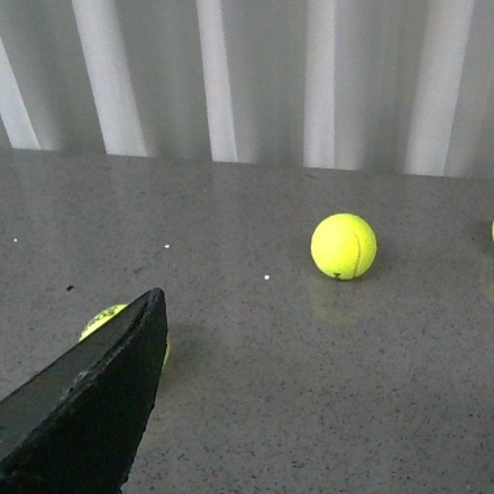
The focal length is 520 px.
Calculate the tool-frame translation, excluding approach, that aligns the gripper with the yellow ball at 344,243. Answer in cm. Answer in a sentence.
Shift 0.9 cm right and 22.3 cm down.
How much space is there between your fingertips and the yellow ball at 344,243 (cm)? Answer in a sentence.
It's 41.4 cm.
